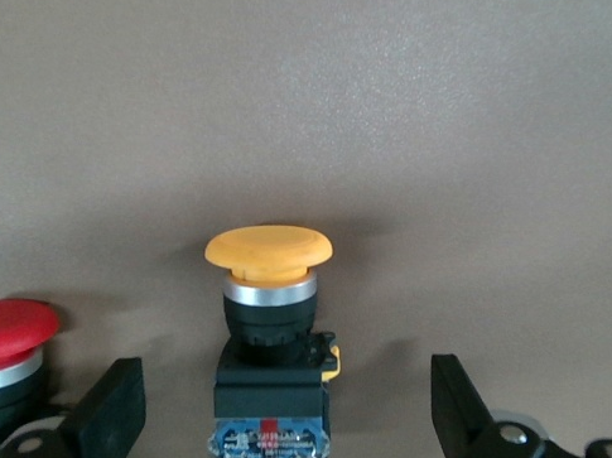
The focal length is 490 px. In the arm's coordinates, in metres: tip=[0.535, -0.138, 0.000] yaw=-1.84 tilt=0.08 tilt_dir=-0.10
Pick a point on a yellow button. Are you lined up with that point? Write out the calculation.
Yellow button: pixel (268, 299)
Spot straight below the gripper: (287, 365)
Gap right in the picture ≈ -0.004 m
Gap up in the picture ≈ 0.026 m
Picture right, in the arm's axes = (cos(yaw), sin(yaw)) = (cos(-1.84), sin(-1.84)) = (-0.266, -0.964)
Picture up, in the arm's axes = (-sin(yaw), cos(yaw)) = (0.964, -0.266)
Move = gap right · picture right + gap up · picture up = -0.004 · (-0.266, -0.964) + 0.026 · (0.964, -0.266) = (0.026, -0.003) m
New position = tip + move = (0.535, -0.138) + (0.026, -0.003) = (0.561, -0.141) m
Distance to move = √(0.026² + (-0.003)²) = 0.026 m
Lined up (within 0.02 m)? 0.026 ≥ 0.02, so no
